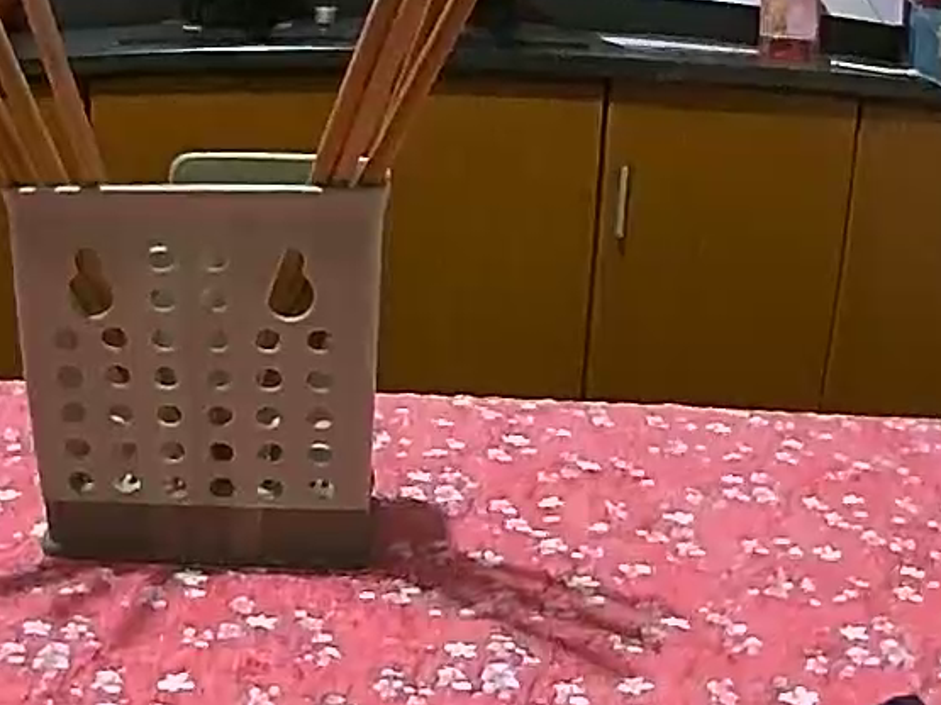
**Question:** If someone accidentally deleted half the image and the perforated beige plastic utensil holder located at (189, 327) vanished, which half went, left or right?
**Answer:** Left.

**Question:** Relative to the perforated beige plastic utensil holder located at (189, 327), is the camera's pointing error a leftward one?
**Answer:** No.

